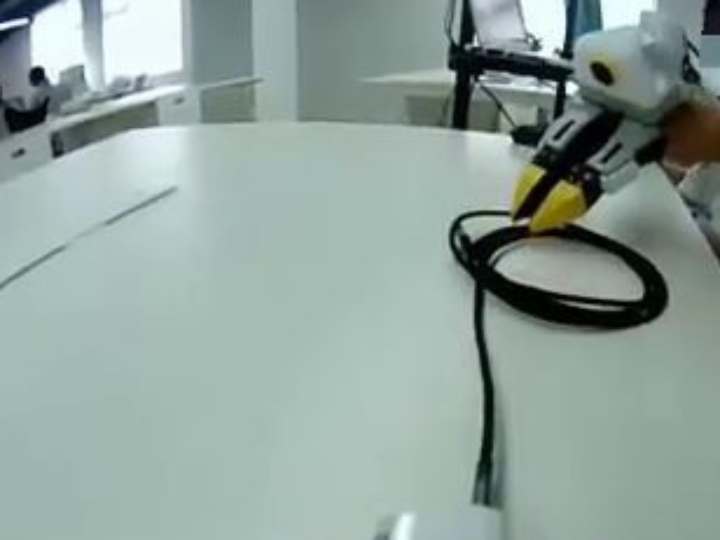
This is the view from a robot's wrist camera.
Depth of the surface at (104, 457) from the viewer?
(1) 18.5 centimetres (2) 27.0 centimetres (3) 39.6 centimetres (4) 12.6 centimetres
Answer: (1) 18.5 centimetres
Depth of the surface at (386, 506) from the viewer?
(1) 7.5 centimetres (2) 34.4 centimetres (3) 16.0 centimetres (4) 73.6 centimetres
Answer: (3) 16.0 centimetres
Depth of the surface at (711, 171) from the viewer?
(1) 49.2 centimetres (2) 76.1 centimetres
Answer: (2) 76.1 centimetres
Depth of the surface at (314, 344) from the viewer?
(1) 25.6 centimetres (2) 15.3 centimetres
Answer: (1) 25.6 centimetres
